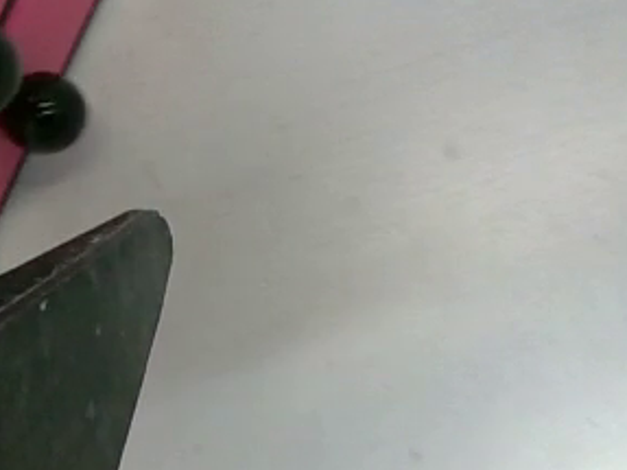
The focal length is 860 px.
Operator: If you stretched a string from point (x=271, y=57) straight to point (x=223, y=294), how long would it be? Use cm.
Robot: 10.3 cm.
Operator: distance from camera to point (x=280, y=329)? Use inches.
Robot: 14.1 in.
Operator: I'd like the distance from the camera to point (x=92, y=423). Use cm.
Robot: 12.8 cm.
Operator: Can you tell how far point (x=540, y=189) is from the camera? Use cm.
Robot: 35.8 cm.
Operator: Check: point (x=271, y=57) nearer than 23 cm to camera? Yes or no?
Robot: No.
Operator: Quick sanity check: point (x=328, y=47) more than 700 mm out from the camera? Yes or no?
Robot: No.
